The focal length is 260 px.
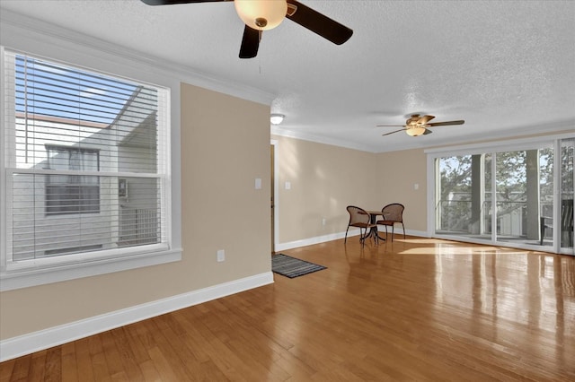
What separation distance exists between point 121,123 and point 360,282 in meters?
3.21

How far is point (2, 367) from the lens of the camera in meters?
1.80

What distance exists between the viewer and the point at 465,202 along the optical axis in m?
6.07

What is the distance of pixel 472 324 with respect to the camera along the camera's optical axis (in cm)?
234

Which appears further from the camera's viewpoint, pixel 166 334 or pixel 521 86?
pixel 521 86

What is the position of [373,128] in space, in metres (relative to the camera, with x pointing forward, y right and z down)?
(5.20, 1.69, -1.23)

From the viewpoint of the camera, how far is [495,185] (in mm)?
5578

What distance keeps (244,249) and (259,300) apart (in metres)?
0.62

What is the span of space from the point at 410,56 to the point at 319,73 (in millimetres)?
860

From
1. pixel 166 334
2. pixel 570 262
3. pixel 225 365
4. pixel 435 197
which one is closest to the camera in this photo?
pixel 225 365

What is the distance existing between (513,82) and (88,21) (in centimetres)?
410

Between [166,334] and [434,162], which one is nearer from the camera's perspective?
[166,334]

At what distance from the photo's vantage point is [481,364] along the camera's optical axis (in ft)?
5.91

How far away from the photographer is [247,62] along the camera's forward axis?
2535 millimetres

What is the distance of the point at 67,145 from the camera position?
2150 millimetres

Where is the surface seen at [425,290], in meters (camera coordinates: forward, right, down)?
(3.11, 1.63, 1.18)

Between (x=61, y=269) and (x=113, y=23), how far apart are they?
1.92 metres

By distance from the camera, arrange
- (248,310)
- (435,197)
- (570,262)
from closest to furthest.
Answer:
(248,310), (570,262), (435,197)

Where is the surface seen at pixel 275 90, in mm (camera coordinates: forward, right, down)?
(3227, -149, -1238)

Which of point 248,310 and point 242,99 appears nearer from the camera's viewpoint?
point 248,310

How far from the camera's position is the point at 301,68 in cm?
265

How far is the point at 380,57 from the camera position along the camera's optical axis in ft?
7.95

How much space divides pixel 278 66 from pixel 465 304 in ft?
10.2
